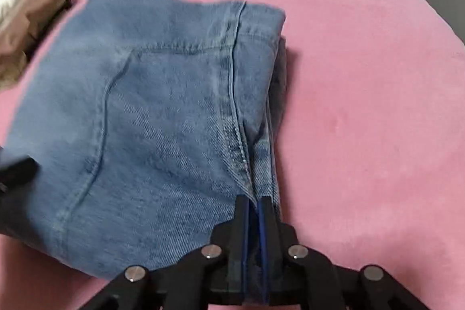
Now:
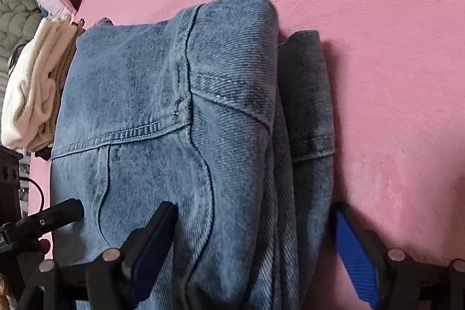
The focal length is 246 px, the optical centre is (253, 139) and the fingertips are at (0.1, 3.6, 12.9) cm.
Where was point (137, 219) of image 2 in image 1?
[153, 91]
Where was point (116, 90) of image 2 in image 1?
[152, 21]
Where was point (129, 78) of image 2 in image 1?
[169, 18]
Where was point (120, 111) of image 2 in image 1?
[151, 34]
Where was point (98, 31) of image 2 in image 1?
out of view
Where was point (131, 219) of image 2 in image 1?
[147, 90]
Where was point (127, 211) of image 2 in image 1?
[143, 86]
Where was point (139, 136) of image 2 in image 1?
[171, 48]
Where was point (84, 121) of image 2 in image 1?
[105, 34]
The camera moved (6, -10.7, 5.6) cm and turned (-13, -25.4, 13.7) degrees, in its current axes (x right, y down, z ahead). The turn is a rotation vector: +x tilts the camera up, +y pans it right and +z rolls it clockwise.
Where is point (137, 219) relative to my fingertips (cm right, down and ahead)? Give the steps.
Match in image 1: (153, 91)
Lens distortion: significant, but it mostly cancels in the depth
Corrected for the turn = (153, 91) rotated by (13, 25.4, -13.7) degrees = (249, 48)
Disparity in y = 48 − 219 = -171 px
Pixels from centre = 48 − 139 = -91 px
Depth = (focal length × move down − pixels from centre × move ahead) ÷ disparity = (246 × (-10.7) − (-91) × 5.6) ÷ (-171) = (-2632.2 − (-509.6)) ÷ (-171) = -2122.6 ÷ (-171) = 12.4 cm
Right of the camera ≈ -6.6 cm
Down from the camera ≈ 4.6 cm
From the fingertips = (right, down, depth) − fingertips = (-6.6, 4.6, 12.4) − (0.1, 3.6, 12.9) = (-6.7, 1.0, -0.5) cm
Is that point where the fingertips would close? no
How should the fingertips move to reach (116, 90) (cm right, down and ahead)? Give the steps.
Match in image 1: (152, 21)
Lens distortion: significant, but it mostly cancels in the depth
Corrected for the turn = (152, 21) rotated by (13, 25.4, -13.7) degrees = (229, -23)
Disparity in x = 229 − 116 = 113 px
Pixels from centre = 229 − 253 = -24 px
Depth = (focal length × move right − pixels from centre × move ahead) ÷ disparity = (246 × 6 − (-24) × 5.6) ÷ 113 = (1476 − (-134.4)) ÷ 113 = 1610.4 ÷ 113 = 14.3 cm
Right of the camera ≈ -9.1 cm
Down from the camera ≈ -3.2 cm
From the fingertips = (right, down, depth) − fingertips = (-9.1, -3.2, 14.3) − (0.1, 3.6, 12.9) = (-9.2, -6.8, 1.4) cm
Is that point where the fingertips would close? no
